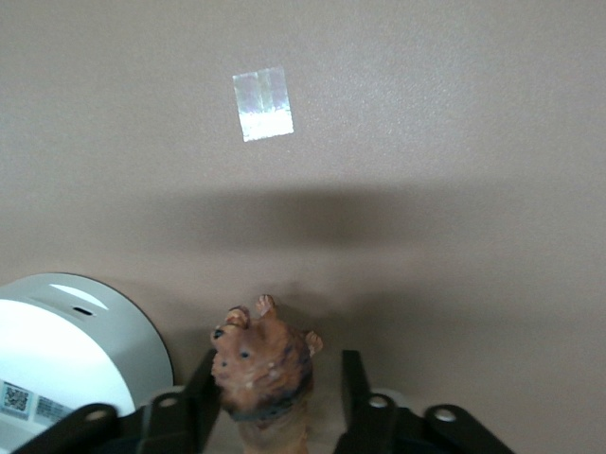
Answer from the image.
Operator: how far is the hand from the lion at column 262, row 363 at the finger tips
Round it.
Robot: 5 cm
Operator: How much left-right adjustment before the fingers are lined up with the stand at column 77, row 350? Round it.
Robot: Left: 9 cm
